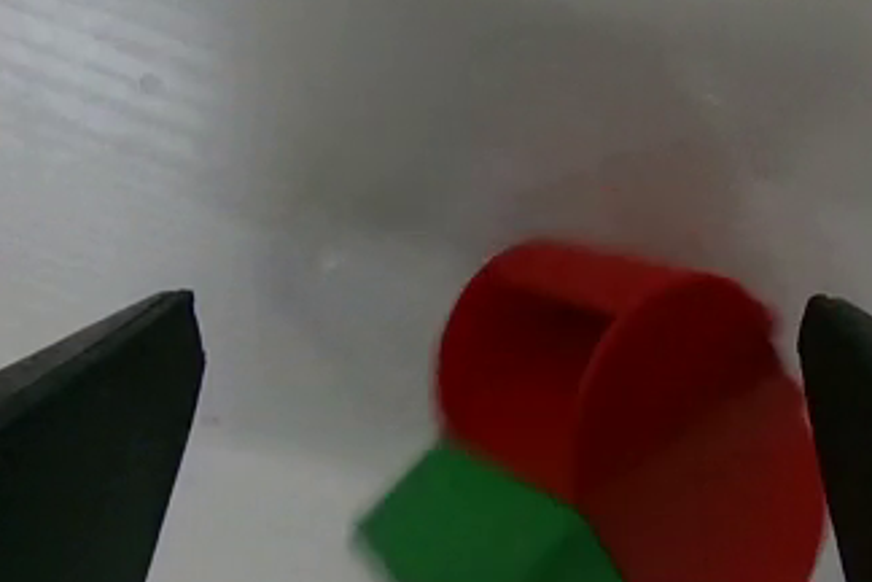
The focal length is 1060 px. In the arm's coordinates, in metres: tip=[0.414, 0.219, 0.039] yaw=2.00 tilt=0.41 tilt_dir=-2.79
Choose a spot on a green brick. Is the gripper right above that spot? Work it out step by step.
Green brick: pixel (493, 561)
Where the gripper would land: (496, 296)
Gap right in the picture ≈ -0.001 m
Gap up in the picture ≈ -0.021 m
Picture right, in the arm's axes = (cos(yaw), sin(yaw)) = (cos(2.00), sin(2.00)) = (-0.416, 0.909)
Picture up, in the arm's axes = (-sin(yaw), cos(yaw)) = (-0.909, -0.416)
Move = gap right × picture right + gap up × picture up = -0.001 × (-0.416, 0.909) + (-0.021) × (-0.909, -0.416) = (0.020, 0.008) m
Goal = tip + move = (0.414, 0.219) + (0.020, 0.008) = (0.434, 0.227) m
Length of the move = √(0.020² + 0.008²) = 0.022 m
Lined up (within 0.02 m)? 0.022 ≥ 0.02, so no
